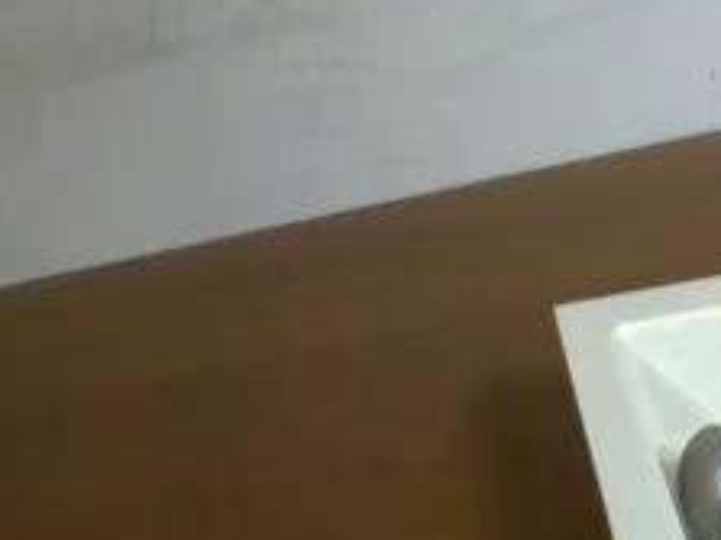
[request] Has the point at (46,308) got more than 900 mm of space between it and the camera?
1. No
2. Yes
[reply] 1
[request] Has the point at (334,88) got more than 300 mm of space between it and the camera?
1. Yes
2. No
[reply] 1
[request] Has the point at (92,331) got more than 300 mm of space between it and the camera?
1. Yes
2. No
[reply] 1
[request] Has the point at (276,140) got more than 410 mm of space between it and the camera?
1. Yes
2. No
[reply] 1
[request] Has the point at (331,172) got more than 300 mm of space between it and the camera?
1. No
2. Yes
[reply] 2
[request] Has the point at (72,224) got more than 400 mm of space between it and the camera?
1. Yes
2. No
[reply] 1
